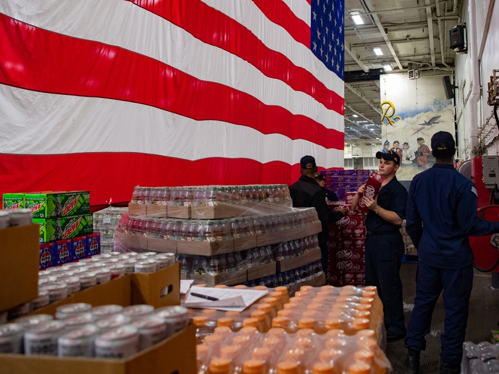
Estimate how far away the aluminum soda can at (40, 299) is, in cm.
129.7
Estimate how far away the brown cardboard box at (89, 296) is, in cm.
147.1
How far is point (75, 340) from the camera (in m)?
0.916
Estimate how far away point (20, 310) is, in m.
1.211
